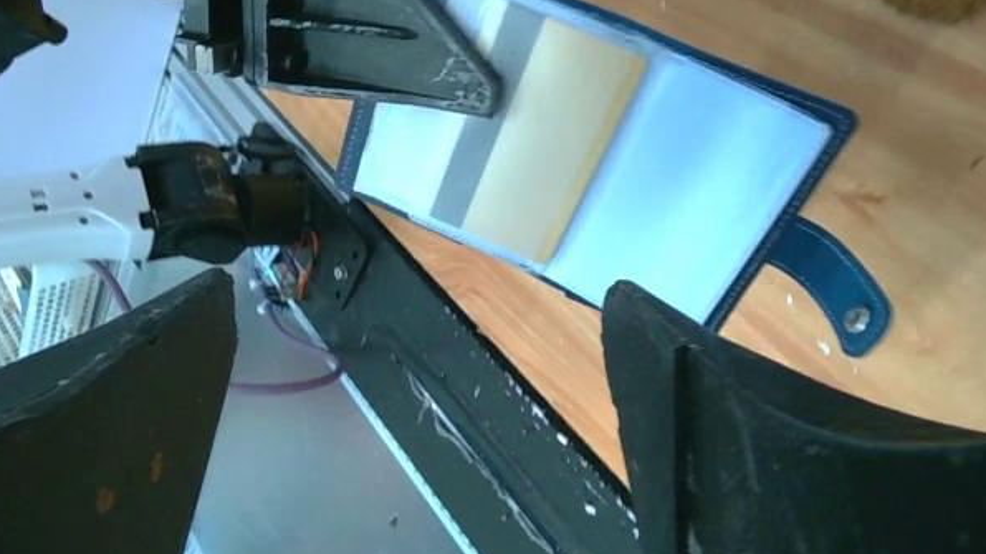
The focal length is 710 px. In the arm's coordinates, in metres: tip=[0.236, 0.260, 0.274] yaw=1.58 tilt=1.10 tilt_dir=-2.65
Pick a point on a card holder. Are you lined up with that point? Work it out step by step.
Card holder: pixel (641, 171)
Going straight down, the gripper lands at: (679, 262)
Error right in the picture ≈ -0.007 m
Error up in the picture ≈ 0.030 m
Picture right, in the arm's axes = (cos(yaw), sin(yaw)) = (cos(1.58), sin(1.58)) = (-0.009, 1.000)
Picture up, in the arm's axes = (-sin(yaw), cos(yaw)) = (-1.000, -0.009)
Move = error right × picture right + error up × picture up = -0.007 × (-0.009, 1.000) + 0.030 × (-1.000, -0.009) = (-0.030, -0.007) m
Target = tip + move = (0.236, 0.260) + (-0.030, -0.007) = (0.206, 0.253) m
Distance to move = √((-0.030)² + (-0.007)²) = 0.031 m
Lined up (within 0.02 m)? 0.031 ≥ 0.02, so no
